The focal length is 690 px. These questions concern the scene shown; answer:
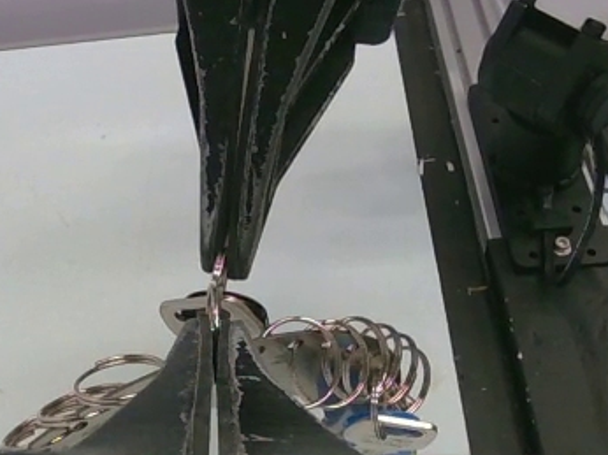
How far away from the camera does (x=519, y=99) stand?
0.488 metres

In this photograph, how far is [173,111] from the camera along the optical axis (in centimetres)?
65.5

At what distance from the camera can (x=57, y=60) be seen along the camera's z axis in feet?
2.361

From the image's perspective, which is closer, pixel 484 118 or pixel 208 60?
pixel 208 60

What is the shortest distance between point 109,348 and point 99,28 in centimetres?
46.8

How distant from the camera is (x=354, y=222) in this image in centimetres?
56.1

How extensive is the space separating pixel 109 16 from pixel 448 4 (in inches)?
15.09

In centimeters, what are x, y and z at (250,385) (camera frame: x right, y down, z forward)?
(-0.8, 2.4, 10.5)

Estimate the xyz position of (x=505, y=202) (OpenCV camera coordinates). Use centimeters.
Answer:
(15.2, -1.8, 54.6)

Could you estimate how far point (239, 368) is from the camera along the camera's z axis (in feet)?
0.369

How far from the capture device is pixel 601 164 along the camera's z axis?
54.3 cm

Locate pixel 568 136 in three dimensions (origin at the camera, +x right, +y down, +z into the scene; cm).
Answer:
(18.4, -6.4, 50.9)

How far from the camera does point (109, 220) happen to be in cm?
57.3

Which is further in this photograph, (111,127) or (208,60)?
(111,127)

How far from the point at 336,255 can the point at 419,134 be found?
0.490ft

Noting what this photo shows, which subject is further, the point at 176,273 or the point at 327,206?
the point at 327,206

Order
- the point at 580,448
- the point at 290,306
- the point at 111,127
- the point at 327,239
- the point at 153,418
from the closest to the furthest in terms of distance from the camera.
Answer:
the point at 153,418
the point at 580,448
the point at 290,306
the point at 327,239
the point at 111,127

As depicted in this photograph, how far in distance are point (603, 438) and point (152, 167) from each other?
1.334 ft

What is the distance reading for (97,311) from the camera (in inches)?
20.32

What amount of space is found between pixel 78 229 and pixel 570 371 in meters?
0.391

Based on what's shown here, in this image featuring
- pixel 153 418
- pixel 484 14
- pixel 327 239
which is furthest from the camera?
pixel 484 14

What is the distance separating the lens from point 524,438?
17.57 inches

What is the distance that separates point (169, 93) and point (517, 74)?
1.101 feet
